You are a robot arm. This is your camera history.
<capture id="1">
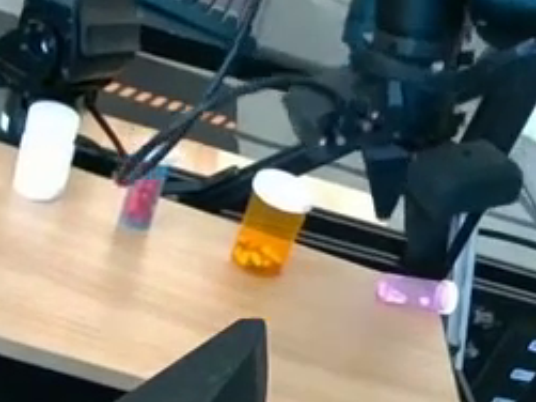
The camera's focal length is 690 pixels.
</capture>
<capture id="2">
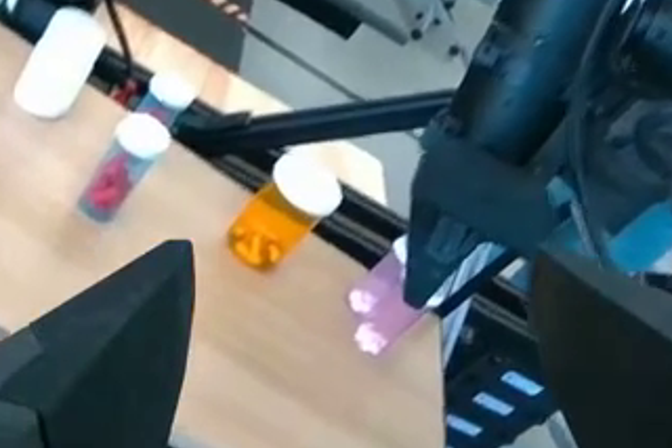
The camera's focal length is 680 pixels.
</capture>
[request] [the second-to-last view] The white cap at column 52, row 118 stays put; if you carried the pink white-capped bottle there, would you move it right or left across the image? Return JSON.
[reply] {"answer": "left"}
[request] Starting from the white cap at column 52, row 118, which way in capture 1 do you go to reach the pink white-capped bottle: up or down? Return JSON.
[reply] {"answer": "down"}
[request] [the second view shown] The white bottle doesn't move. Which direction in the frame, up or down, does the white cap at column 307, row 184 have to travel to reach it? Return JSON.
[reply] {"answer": "up"}
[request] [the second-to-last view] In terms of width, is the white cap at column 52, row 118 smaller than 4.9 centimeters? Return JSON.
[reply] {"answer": true}
